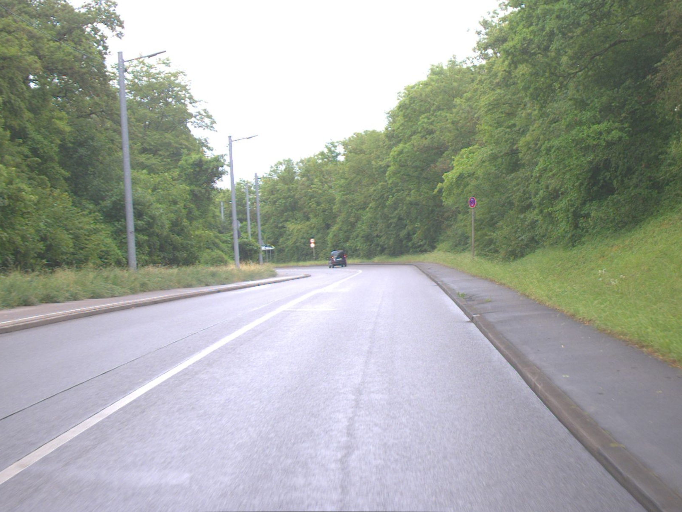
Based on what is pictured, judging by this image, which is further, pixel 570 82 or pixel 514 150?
pixel 514 150

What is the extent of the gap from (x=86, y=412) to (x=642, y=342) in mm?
7059

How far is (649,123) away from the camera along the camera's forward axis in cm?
4840

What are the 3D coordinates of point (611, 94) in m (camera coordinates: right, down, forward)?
(8.43, -4.98, 45.58)

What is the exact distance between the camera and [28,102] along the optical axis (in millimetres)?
58982

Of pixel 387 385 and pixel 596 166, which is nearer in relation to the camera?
pixel 387 385

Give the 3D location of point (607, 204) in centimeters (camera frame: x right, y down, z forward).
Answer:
(891, -171, 4911)

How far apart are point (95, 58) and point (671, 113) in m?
33.8

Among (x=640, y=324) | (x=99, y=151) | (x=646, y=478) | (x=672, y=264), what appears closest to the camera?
(x=646, y=478)

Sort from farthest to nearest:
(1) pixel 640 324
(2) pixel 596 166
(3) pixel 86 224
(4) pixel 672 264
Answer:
(3) pixel 86 224 > (2) pixel 596 166 > (4) pixel 672 264 > (1) pixel 640 324

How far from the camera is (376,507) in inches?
319

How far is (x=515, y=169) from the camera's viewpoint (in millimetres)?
73100

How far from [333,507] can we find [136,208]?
202 ft

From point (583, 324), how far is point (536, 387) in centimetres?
684

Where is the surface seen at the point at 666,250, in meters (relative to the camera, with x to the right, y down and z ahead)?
(7.80, -0.12, 35.21)

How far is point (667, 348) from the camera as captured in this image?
51.4 ft

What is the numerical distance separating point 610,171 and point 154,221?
26.0m

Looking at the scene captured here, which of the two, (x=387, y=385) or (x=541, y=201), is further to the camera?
(x=541, y=201)

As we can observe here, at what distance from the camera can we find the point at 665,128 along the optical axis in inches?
1851

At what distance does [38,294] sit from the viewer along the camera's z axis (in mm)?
34986

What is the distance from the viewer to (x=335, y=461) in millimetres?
9677

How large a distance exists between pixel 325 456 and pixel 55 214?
44.0m

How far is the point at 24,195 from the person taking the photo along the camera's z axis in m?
47.8
